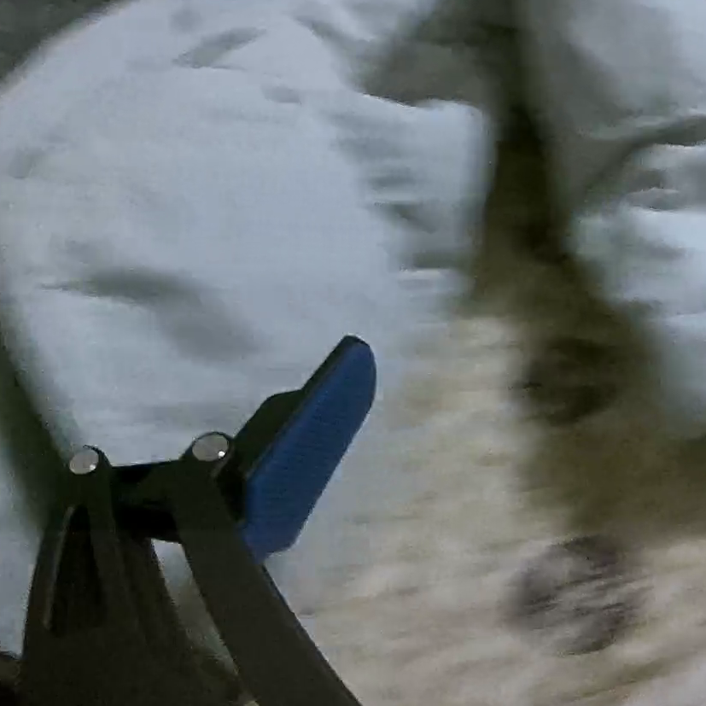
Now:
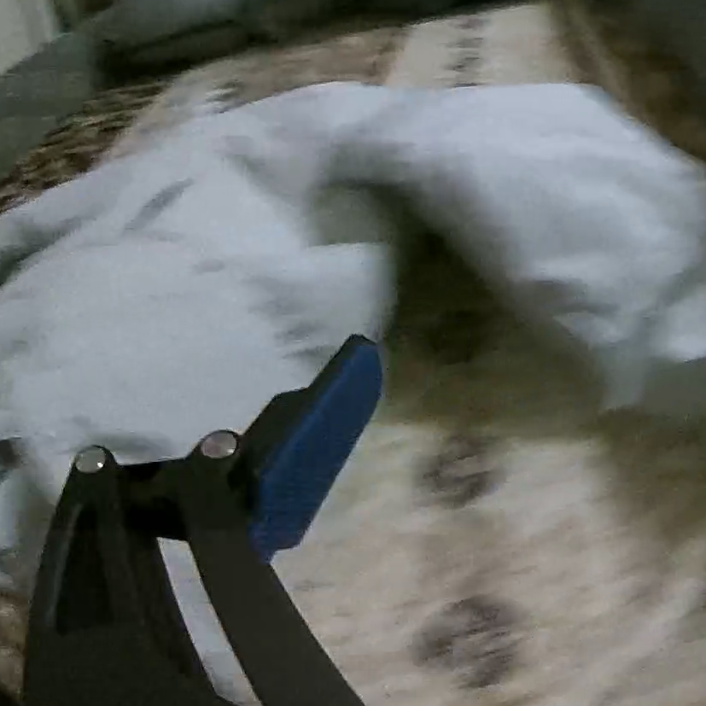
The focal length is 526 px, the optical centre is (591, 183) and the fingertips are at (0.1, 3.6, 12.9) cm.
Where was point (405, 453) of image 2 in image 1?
[497, 359]
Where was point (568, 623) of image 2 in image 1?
[702, 569]
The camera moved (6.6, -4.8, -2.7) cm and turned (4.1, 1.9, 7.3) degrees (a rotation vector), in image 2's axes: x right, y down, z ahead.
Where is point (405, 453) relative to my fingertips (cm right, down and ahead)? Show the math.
In image 1: (497, 359)
Lens distortion: too large to triangulate
Estimated depth ≈ 25.4 cm
Right of the camera ≈ -10.4 cm
Down from the camera ≈ 15.2 cm
Offset = (right, down, depth) - fingertips = (-10.4, 15.2, 25.4) - (0.1, 3.6, 12.9) = (-10.5, 11.6, 12.5) cm
Is that point where the fingertips would close? no
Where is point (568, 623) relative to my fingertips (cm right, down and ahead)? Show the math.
In image 1: (702, 569)
Lens distortion: too large to triangulate
Estimated depth ≈ 17.5 cm
Right of the camera ≈ -1.1 cm
Down from the camera ≈ 19.8 cm
Offset = (right, down, depth) - fingertips = (-1.1, 19.8, 17.5) - (0.1, 3.6, 12.9) = (-1.2, 16.2, 4.6) cm
Is that point where the fingertips would close? no
